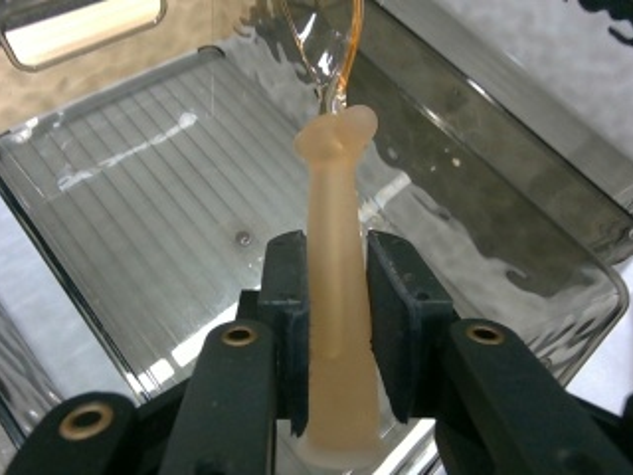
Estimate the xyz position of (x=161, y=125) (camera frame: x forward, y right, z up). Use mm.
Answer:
(248, -91, 66)

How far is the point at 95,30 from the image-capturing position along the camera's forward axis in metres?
0.223

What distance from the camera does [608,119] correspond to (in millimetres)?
305

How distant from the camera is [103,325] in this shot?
0.191m

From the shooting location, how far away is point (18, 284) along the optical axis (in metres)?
0.193

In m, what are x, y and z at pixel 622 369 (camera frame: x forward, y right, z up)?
(0.234, 0.163, -0.070)

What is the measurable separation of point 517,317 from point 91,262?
208 mm

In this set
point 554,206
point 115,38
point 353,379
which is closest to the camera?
point 353,379

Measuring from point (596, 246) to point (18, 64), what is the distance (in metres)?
0.286

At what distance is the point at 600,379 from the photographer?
228 mm

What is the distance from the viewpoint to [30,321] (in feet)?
0.612

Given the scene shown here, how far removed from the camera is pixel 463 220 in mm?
204

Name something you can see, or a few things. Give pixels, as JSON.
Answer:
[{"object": "clear plastic spoon", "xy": [337, 258]}]

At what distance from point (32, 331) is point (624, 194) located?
35.3cm

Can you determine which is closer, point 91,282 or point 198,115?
point 91,282

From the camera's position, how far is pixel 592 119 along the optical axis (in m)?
0.313

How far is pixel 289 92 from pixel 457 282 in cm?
14.9

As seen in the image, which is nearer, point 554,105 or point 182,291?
point 182,291
